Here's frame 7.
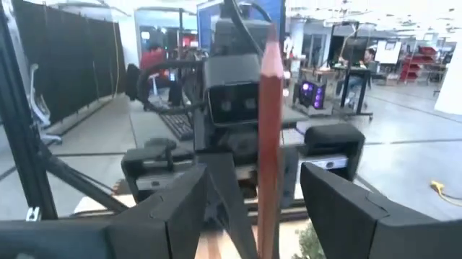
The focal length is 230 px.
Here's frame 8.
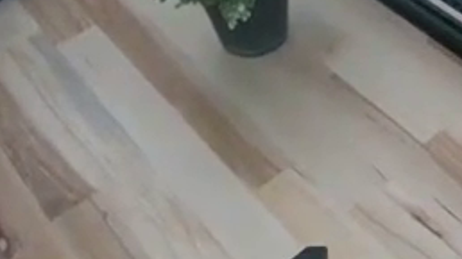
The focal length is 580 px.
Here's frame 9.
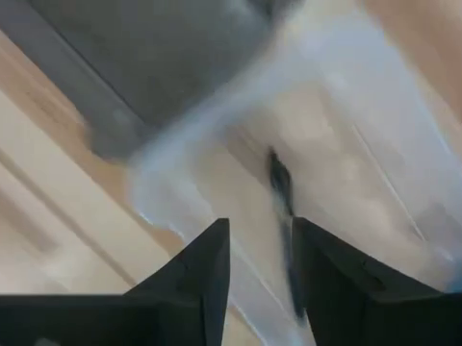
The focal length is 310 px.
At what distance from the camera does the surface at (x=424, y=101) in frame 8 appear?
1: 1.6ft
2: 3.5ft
1
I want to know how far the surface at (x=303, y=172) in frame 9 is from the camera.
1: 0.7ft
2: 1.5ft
1
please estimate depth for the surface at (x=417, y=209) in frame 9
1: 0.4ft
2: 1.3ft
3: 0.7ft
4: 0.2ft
3
